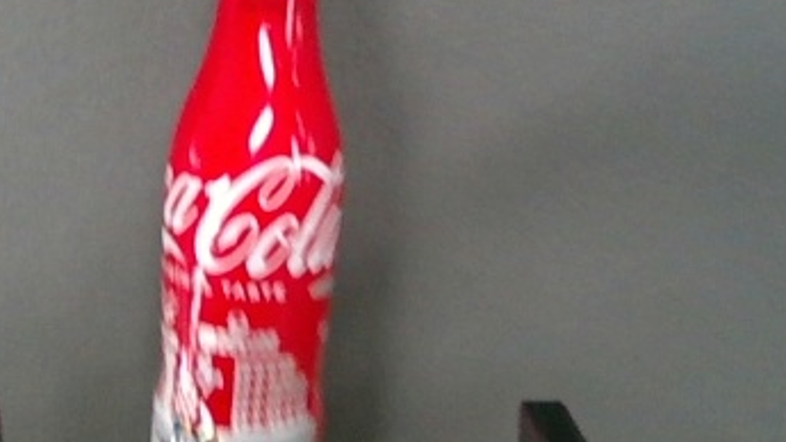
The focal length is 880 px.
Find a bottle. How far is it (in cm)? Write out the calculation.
Position in the image: (254, 178)
Opposite edges: (165, 214), (338, 228)
Span in the image = sqrt((338 - 165)^2 + (228 - 214)^2) = 174 px
Actual span: about 4.8 cm
Depth = focal length * actual span / span in the image = 880 * 4.8 / 174 = 24.3 cm
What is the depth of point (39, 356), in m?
0.295
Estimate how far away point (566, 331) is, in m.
0.286
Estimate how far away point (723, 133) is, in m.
0.275
